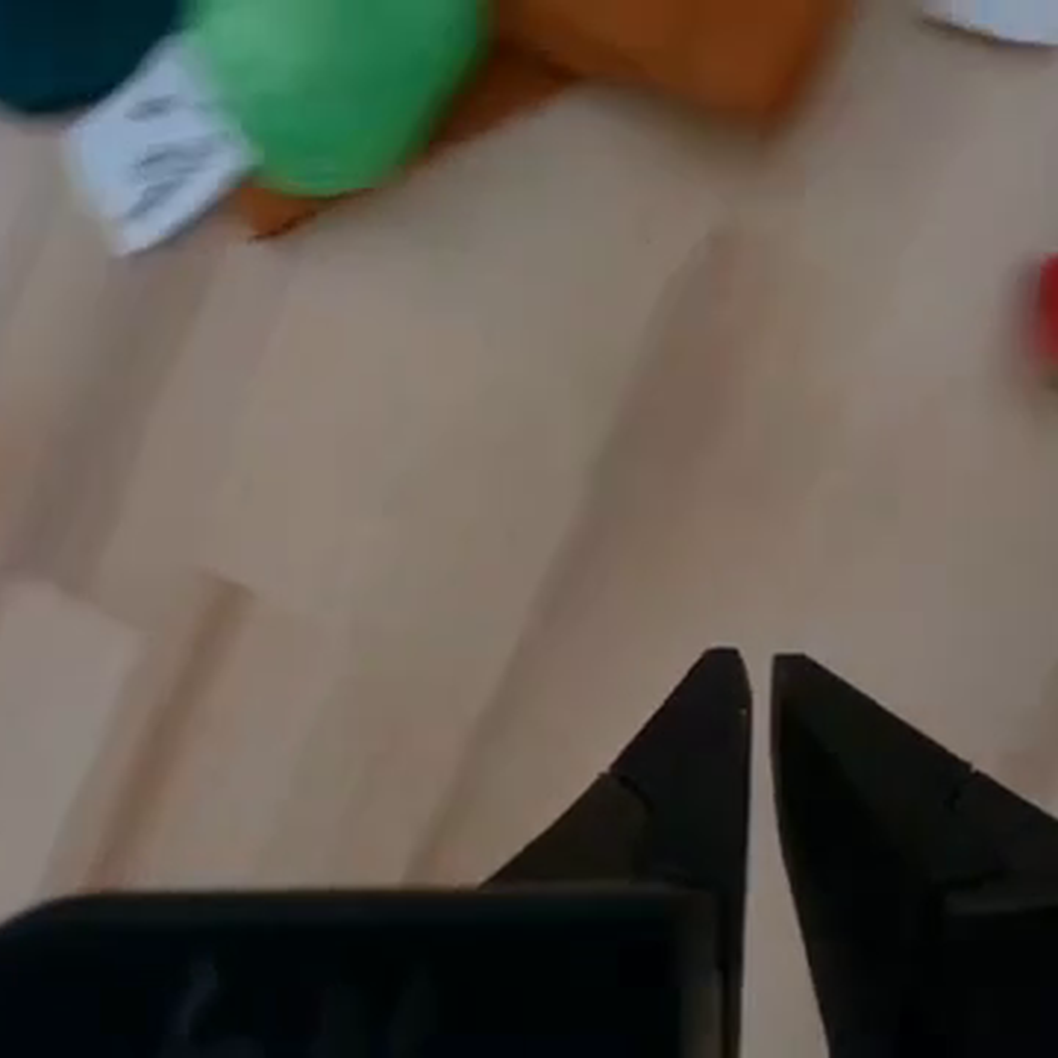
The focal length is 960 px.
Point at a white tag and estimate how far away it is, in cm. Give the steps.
Location: (157, 148)
Endpoints: (116, 93), (194, 217)
Apparent size = √((194 − 116)² + (217 − 93)²) = 146 px
Real size ≈ 3.7 cm
Distance from the camera = focal length × real size ÷ apparent size = 960 × 3.7 ÷ 146 = 24.3 cm
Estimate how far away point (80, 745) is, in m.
0.262
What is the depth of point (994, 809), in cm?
6.9
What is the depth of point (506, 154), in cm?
23.7
